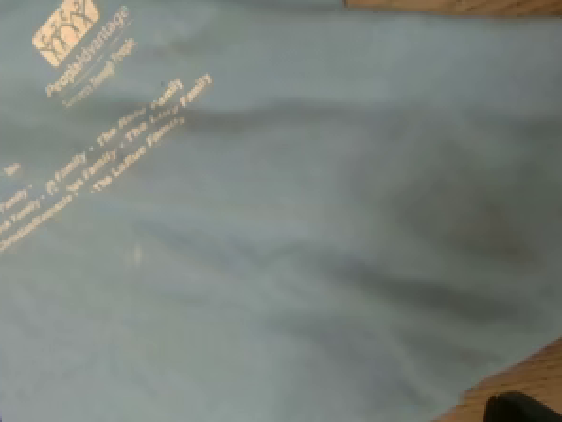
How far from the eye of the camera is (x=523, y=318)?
10.70 inches

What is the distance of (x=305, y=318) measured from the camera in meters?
0.298

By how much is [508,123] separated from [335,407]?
0.155 m

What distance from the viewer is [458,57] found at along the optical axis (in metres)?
0.254

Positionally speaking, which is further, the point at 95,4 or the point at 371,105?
the point at 95,4

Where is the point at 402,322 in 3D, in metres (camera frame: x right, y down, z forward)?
(0.055, 0.051, 0.286)

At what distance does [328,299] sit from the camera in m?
0.293

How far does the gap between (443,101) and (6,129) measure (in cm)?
22.1

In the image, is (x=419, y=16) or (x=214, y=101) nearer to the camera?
(x=419, y=16)

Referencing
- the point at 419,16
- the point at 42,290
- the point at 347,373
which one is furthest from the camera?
the point at 42,290

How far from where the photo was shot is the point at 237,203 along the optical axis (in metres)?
0.293

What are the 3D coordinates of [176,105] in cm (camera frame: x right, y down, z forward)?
(-5.0, -5.1, 29.0)

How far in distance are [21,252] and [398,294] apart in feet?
0.668

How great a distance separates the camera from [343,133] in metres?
0.273

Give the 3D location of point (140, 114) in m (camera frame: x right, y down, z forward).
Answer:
(-0.069, -0.047, 0.295)

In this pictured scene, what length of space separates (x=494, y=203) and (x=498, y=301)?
44 mm

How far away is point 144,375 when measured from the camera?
33.0cm

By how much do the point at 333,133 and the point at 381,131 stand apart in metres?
0.021

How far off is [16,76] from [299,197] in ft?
0.528

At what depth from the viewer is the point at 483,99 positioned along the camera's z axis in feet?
0.838

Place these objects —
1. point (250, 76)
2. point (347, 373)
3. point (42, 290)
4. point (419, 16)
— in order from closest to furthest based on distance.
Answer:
point (419, 16)
point (250, 76)
point (347, 373)
point (42, 290)

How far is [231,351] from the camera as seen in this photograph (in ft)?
1.026

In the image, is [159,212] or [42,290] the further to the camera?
[42,290]
